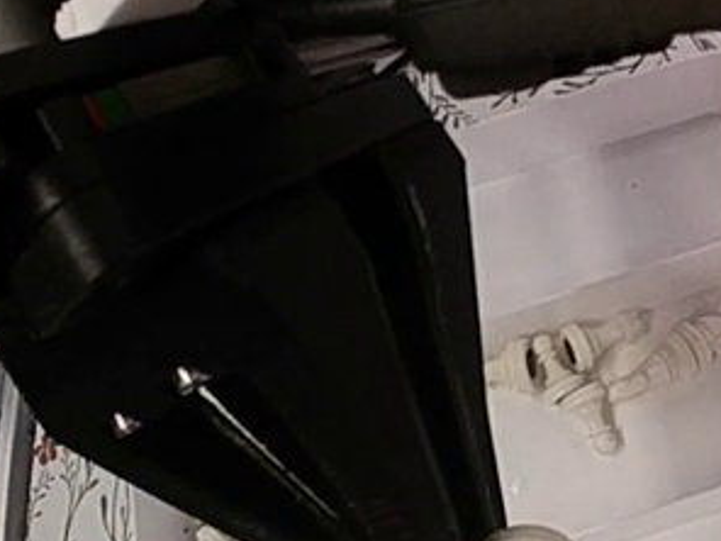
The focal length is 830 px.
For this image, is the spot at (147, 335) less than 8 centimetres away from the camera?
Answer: No.
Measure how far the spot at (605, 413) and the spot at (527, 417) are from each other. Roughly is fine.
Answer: 3 centimetres.
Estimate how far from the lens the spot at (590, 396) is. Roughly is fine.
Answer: 27 centimetres.
